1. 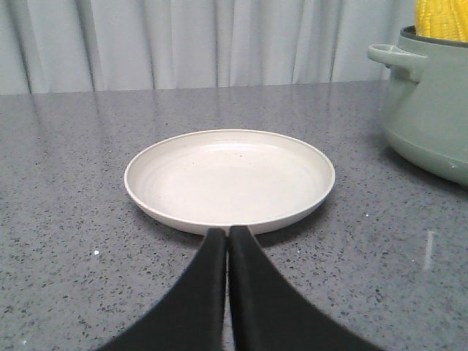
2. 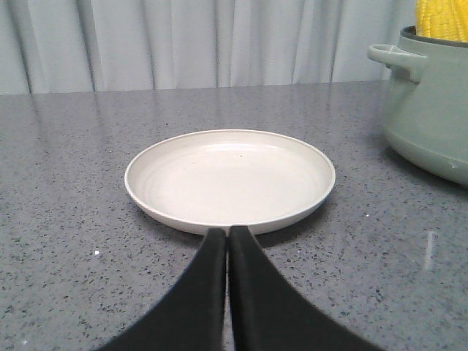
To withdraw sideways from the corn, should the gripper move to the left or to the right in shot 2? left
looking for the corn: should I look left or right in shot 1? right
